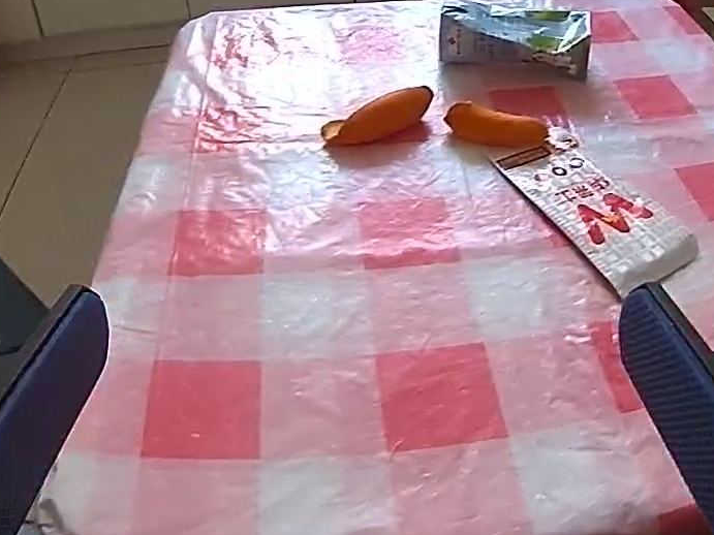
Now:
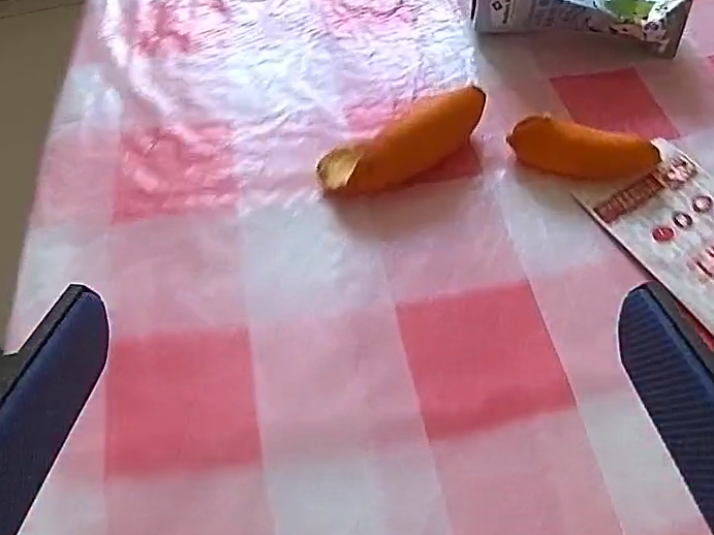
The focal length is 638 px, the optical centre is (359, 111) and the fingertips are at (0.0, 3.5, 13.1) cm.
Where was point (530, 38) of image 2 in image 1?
[480, 66]
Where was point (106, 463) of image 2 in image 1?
[170, 269]
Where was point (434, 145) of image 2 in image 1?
[395, 120]
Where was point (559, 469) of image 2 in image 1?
[443, 294]
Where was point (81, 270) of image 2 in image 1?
[167, 178]
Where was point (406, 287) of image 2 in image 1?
[366, 194]
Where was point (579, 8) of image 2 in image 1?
[508, 43]
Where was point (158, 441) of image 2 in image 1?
[204, 259]
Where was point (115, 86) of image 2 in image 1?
[196, 84]
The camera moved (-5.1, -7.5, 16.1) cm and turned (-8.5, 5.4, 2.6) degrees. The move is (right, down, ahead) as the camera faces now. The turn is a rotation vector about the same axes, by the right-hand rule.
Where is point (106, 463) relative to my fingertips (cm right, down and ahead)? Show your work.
Same point in image 1: (170, 269)
Lens distortion: too large to triangulate
Depth: about 18.3 cm
Right of the camera: about -8.7 cm
Down from the camera: about 12.1 cm
Offset = (right, down, depth) - fingertips = (-8.7, 12.1, 18.3) - (0.0, 3.5, 13.1) = (-8.7, 8.6, 5.2) cm
Between the fingers? no
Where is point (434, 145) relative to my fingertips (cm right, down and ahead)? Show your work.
Same point in image 1: (395, 120)
Lens distortion: small
With the camera's turn undone = (395, 120) rotated by (8.5, -5.4, -2.6) degrees = (333, 25)
Parallax in y = 25 - 145 = -120 px
Pixels from centre = 25 - 111 = -86 px
Depth = (focal length * move down - pixels from centre * move ahead) / parallax = (638 * (-7.5) - (-86) * 16.1) / (-120) = (-4785 - (-1384.6)) / (-120) = -3400.4 / (-120) = 28.3 cm
Right of the camera = (x - centre x) * depth / focal length = (434 - 359) * 28.3 / 638 = 3.3 cm
Down from the camera = (y - centre y) * depth / focal length = (145 - 111) * 28.3 / 638 = 1.5 cm
Offset = (right, down, depth) - fingertips = (3.3, 1.5, 28.3) - (0.0, 3.5, 13.1) = (3.3, -2.0, 15.2) cm
Between the fingers? no
